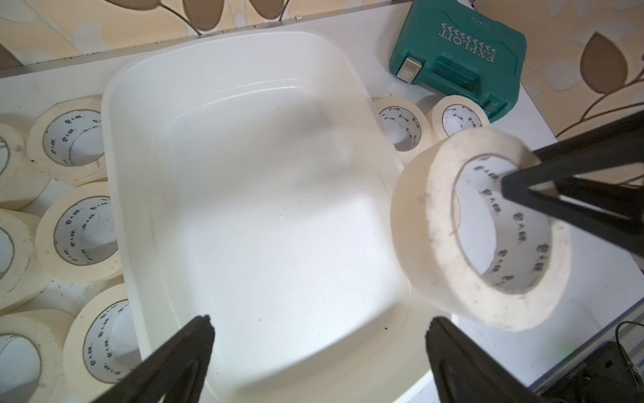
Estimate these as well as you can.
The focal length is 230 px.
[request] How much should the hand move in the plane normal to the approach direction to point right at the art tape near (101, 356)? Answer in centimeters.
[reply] left 25.7 / down 18.3
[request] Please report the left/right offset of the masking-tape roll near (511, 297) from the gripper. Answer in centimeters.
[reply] right 11.1
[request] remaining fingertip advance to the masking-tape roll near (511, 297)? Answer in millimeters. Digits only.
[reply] 31
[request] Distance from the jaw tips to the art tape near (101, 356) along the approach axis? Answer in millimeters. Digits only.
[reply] 96
